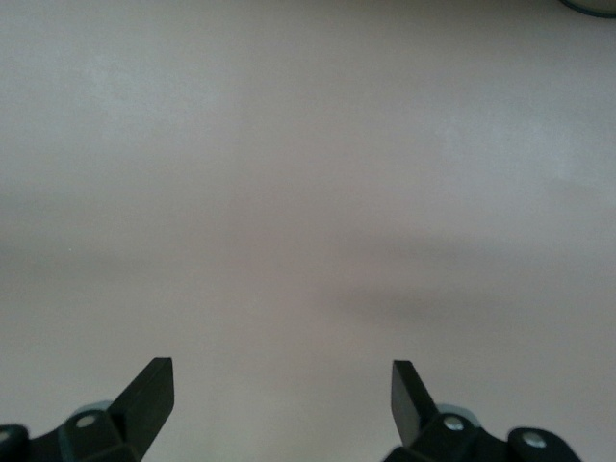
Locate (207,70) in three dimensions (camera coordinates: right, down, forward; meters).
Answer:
(-0.138, -0.217, 0.496)

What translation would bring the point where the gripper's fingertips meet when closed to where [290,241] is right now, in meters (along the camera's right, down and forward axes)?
(-0.019, -0.047, 0.386)

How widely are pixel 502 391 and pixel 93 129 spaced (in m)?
0.743

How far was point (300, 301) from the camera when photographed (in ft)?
1.869

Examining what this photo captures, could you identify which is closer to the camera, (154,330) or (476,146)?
(476,146)

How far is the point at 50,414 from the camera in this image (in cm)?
58.8

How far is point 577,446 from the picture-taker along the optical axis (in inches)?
25.16

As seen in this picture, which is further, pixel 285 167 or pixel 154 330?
pixel 154 330

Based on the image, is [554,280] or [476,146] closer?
[476,146]

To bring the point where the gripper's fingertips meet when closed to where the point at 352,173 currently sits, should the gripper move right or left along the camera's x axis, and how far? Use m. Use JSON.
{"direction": "right", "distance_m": 0.071}

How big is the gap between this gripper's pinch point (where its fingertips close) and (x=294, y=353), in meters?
0.442

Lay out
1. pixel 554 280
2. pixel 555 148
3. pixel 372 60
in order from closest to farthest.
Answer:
1. pixel 372 60
2. pixel 555 148
3. pixel 554 280

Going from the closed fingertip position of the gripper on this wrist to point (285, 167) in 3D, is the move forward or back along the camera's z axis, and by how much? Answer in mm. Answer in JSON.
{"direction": "forward", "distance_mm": 364}

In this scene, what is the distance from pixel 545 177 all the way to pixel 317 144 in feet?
1.118

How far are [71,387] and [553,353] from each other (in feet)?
2.541

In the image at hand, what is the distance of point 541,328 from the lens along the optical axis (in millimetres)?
593

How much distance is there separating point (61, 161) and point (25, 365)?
0.324 m

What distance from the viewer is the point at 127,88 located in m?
0.496

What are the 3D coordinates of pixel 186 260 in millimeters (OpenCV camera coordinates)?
(-183, 41, 548)

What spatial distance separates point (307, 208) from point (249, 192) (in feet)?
0.281

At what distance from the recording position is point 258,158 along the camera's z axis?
0.523 meters

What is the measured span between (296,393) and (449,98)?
1.647ft

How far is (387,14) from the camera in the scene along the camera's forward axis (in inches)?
19.32

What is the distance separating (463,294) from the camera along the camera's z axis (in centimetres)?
57.8

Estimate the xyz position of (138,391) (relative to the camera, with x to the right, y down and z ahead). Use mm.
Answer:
(-57, 52, 122)

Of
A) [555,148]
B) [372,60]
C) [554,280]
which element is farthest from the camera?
[554,280]

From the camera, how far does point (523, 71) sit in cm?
51.3
